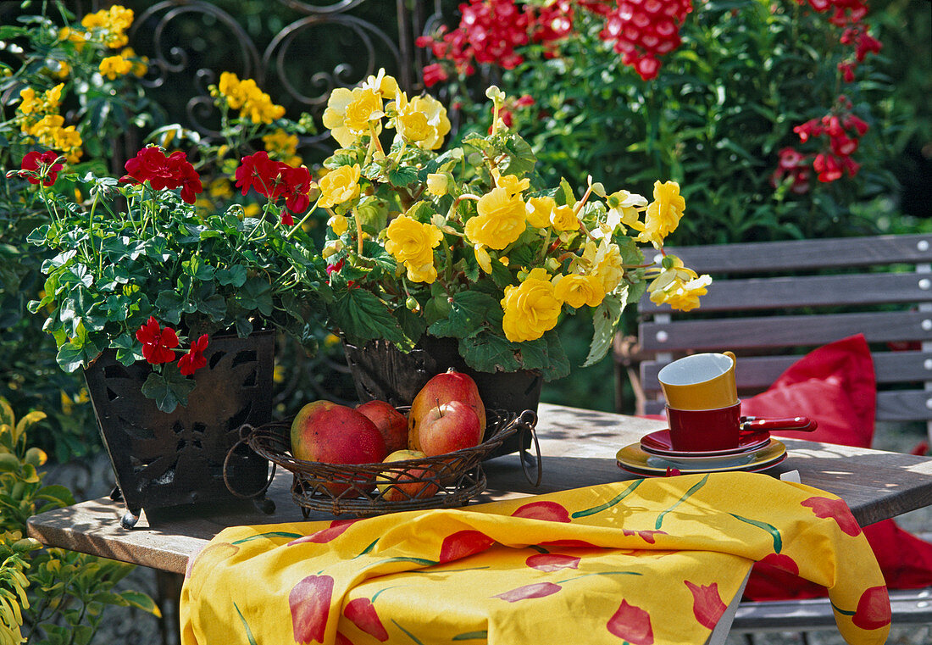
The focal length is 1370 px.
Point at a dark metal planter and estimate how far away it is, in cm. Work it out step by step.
Pixel: (435, 360)
Edges: (347, 356), (538, 403)
Apparent size = √((538 − 347)² + (403 − 356)²) = 197 px
Actual size ≈ 20.6 cm
Depth = focal length × actual size ÷ apparent size = 1370 × 20.6 ÷ 197 = 143.3 cm
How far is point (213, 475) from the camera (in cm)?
137.4
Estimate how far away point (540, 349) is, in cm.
138.5
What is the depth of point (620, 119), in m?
2.400
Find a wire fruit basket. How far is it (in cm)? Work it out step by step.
Pixel: (393, 475)
Edges: (270, 480), (539, 464)
Apparent size = √((539 − 270)² + (480 − 464)²) = 269 px
Actual size ≈ 25.2 cm
Depth = focal length × actual size ÷ apparent size = 1370 × 25.2 ÷ 269 = 128.3 cm
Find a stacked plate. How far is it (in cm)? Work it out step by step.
Pixel: (691, 461)
Edges: (617, 458), (784, 452)
Apparent size = √((784 − 617)² + (458 − 452)²) = 167 px
Actual size ≈ 17.1 cm
Depth = focal length × actual size ÷ apparent size = 1370 × 17.1 ÷ 167 = 140.3 cm
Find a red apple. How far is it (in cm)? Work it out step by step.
Pixel: (335, 438)
Edges: (291, 422), (384, 456)
Apparent size = √((384 − 291)² + (456 − 422)²) = 99 px
Actual size ≈ 9.4 cm
Depth = focal length × actual size ÷ apparent size = 1370 × 9.4 ÷ 99 = 130.1 cm
